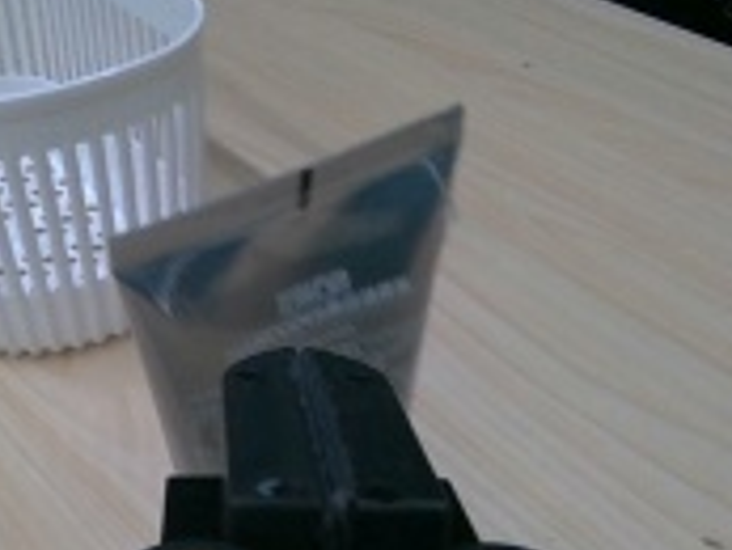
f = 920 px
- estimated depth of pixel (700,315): 34 centimetres
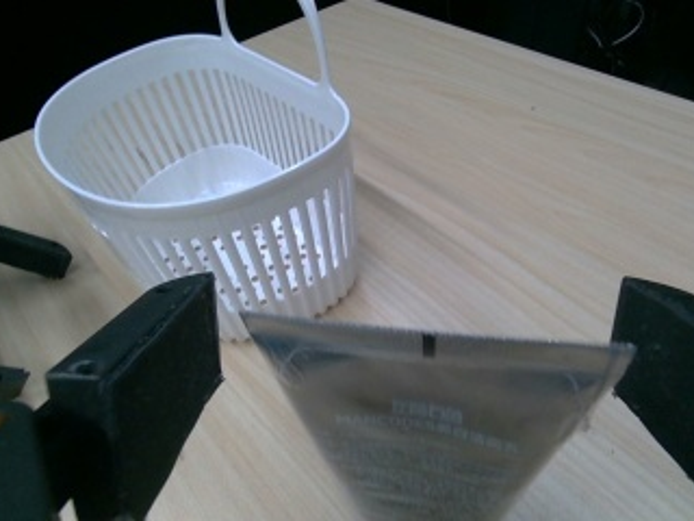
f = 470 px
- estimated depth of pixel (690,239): 26 centimetres
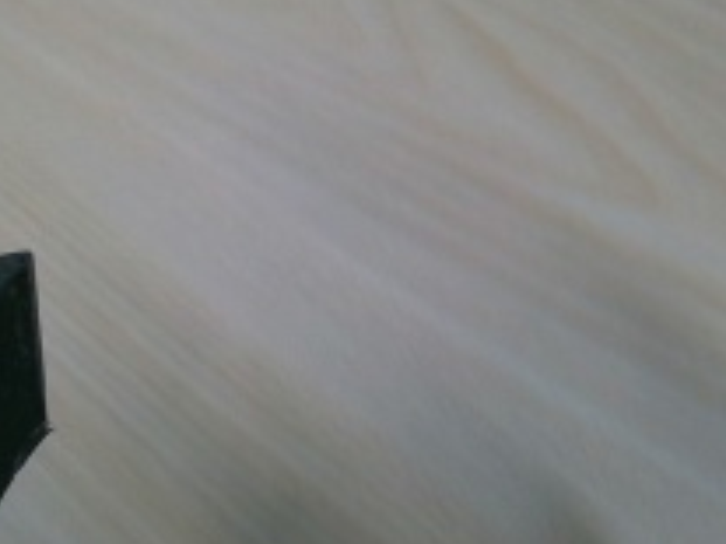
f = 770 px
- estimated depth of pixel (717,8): 18 centimetres
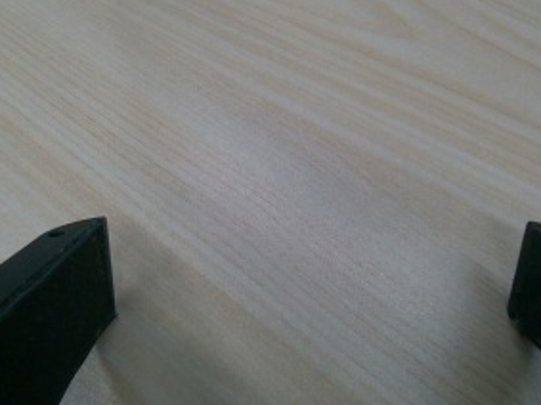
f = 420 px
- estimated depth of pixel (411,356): 10 centimetres
